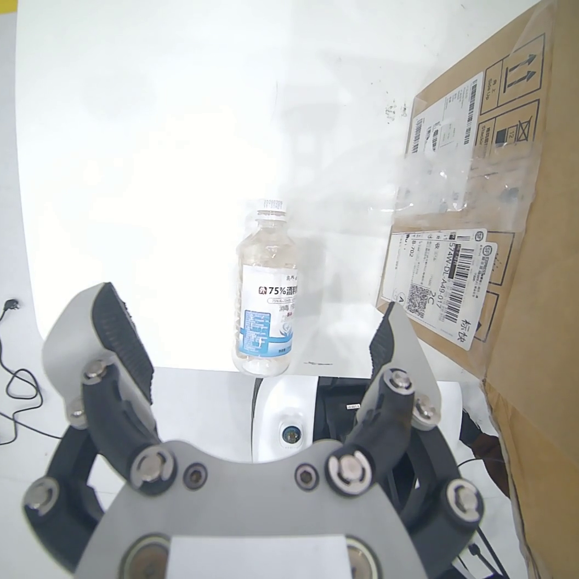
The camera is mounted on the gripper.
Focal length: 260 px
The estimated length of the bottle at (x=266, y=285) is 175 mm.
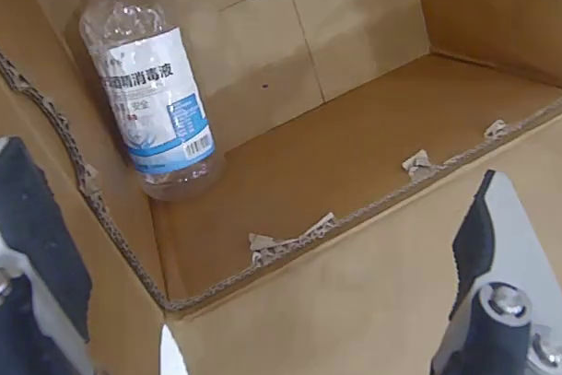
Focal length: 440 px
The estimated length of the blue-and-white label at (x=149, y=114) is 90 mm.
